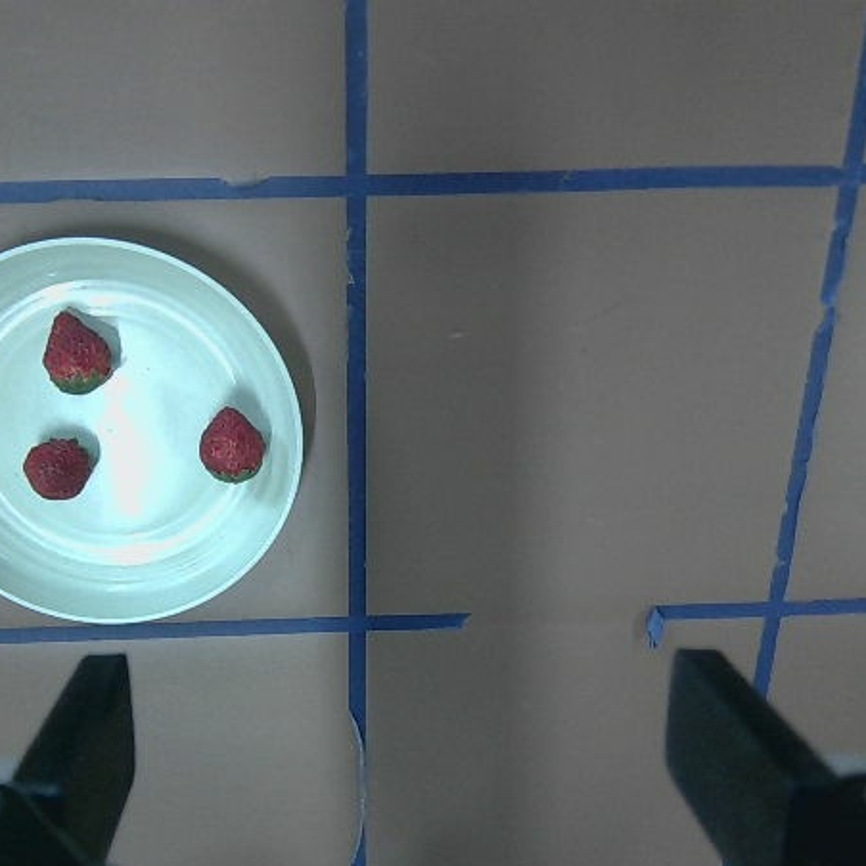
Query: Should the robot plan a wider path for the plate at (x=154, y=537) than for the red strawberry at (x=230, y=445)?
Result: Yes
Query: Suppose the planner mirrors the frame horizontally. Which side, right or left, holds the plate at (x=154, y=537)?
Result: Right
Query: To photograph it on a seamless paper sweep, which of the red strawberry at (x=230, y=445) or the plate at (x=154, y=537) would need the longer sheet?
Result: The plate
